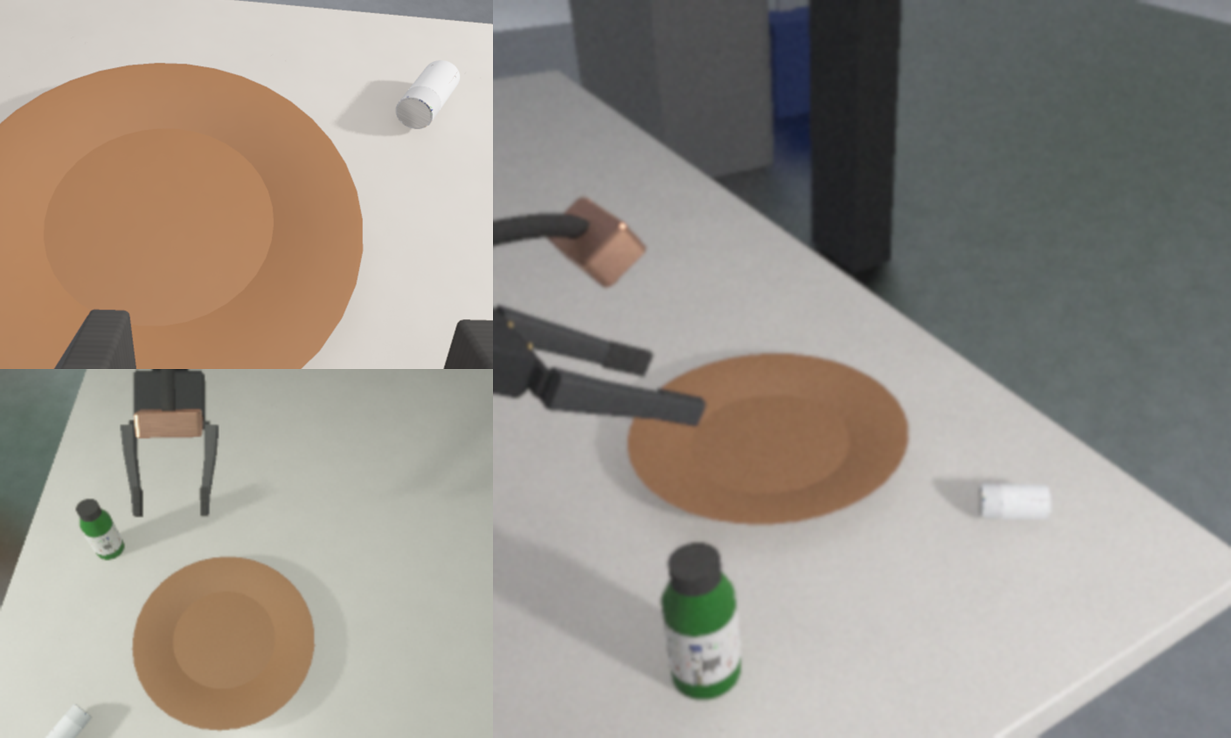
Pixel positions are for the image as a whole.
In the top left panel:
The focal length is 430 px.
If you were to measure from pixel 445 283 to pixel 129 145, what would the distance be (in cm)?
20.9

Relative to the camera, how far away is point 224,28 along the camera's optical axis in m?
0.357

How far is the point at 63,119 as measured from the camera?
0.896 feet

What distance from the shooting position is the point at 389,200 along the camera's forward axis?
273 mm

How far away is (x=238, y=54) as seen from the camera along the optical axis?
340mm

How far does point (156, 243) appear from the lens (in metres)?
0.239

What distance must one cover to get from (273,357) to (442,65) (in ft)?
0.778

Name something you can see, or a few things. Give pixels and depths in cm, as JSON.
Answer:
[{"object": "plate", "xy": [153, 238], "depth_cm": 24.0}, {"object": "battery", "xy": [428, 94], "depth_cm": 29.2}]

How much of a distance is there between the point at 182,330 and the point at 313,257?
0.079m

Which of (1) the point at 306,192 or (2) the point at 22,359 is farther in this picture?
(1) the point at 306,192

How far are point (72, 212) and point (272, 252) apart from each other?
0.117m

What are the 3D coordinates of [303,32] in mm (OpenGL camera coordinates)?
(47, 126, -361)

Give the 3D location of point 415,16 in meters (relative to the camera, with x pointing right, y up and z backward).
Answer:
(0.613, 0.611, -1.587)

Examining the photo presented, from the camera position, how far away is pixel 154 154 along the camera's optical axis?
27.3cm

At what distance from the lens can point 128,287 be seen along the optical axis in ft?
0.731

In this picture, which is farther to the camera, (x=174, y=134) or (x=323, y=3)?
(x=323, y=3)

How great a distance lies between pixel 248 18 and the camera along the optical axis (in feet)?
1.202

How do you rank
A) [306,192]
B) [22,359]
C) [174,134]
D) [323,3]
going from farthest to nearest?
[323,3]
[174,134]
[306,192]
[22,359]
